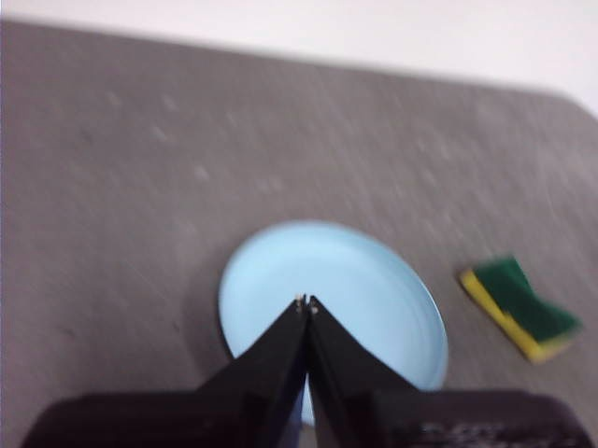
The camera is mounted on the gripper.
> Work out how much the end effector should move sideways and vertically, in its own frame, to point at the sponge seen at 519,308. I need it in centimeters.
21.6 right, then 16.0 down
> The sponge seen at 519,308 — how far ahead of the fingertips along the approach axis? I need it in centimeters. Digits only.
27.1
